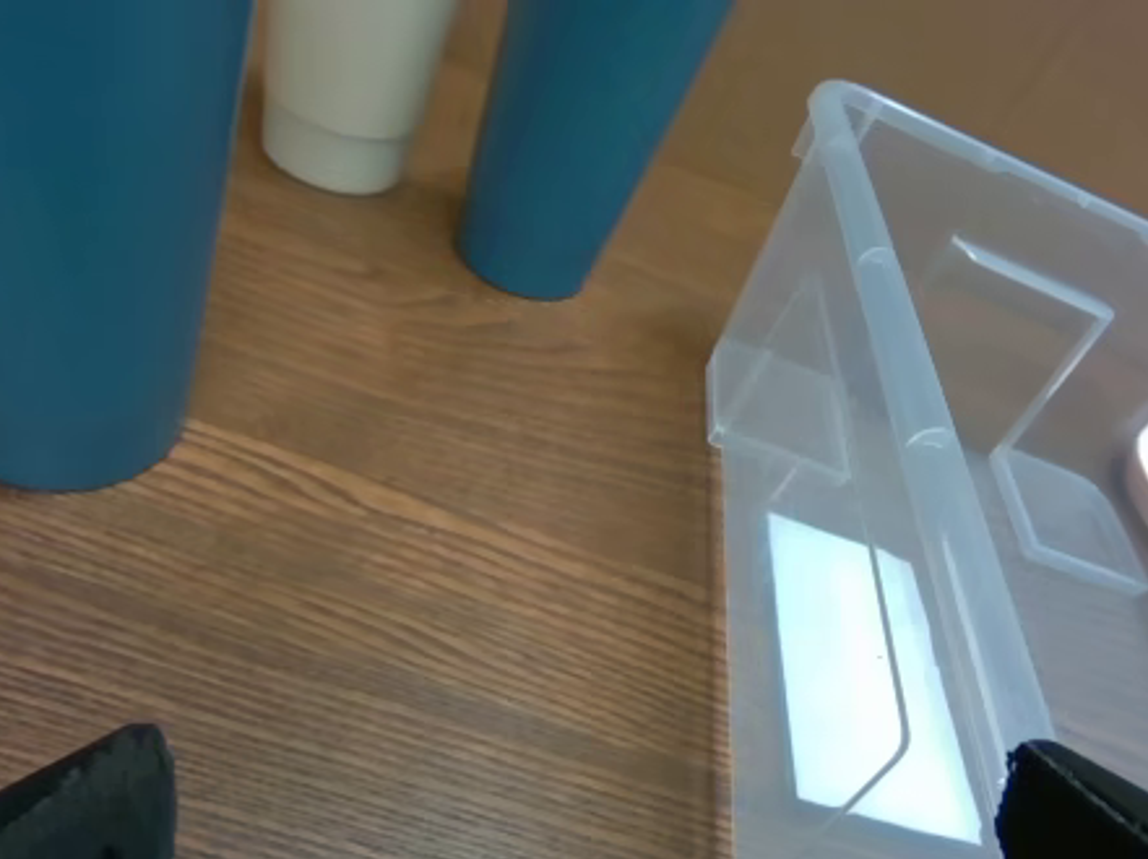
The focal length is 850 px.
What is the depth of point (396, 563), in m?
0.273
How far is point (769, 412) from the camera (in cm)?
31.9
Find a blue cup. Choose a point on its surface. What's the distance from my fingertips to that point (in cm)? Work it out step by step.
Where the fingertips would meet: pixel (586, 769), depth ≈ 9.5 cm
Blue cup: pixel (600, 55), depth ≈ 31.9 cm
Forward = object depth - fingertip depth = 31.9 - 9.5 = 22.4 cm
Right of the fingertips ≈ 0.3 cm
Down from the fingertips ≈ -19.1 cm
Distance = √(forward² + right² + down²) = √(22.4² + 0.3² + (-19.1)²) = 29.4 cm
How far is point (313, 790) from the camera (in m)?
0.216
